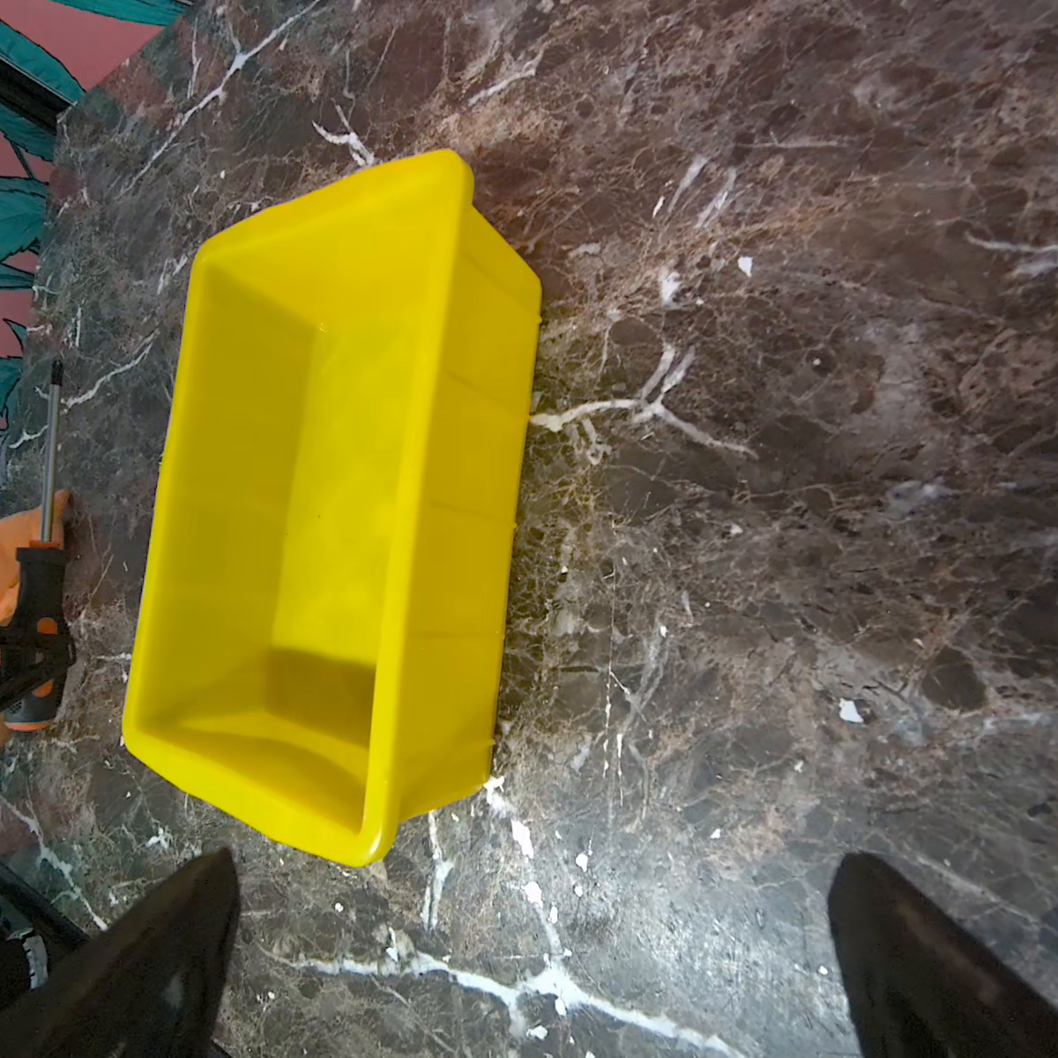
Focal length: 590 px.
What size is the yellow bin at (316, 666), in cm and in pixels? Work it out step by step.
Actual size ≈ 24.1 cm
Edges: (295, 846), (370, 169)
Size in pixels = √((370 − 295)² + (846 − 169)²) = 681 px
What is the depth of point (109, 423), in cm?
49.8
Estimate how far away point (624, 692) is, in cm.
23.1
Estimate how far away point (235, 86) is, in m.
0.444
